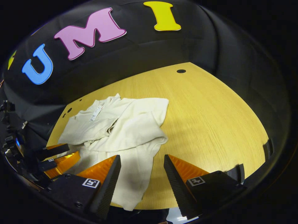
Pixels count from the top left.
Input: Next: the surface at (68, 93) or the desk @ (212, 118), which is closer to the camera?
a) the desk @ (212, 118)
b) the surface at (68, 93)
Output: a
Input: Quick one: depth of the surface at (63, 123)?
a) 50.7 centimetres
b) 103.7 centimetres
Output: a
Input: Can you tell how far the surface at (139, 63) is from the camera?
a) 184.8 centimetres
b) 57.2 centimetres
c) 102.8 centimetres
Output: b
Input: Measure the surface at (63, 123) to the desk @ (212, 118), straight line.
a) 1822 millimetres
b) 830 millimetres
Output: b
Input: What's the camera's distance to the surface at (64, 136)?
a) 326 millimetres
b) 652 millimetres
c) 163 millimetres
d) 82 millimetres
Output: a
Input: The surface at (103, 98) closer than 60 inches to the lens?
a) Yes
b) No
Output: a
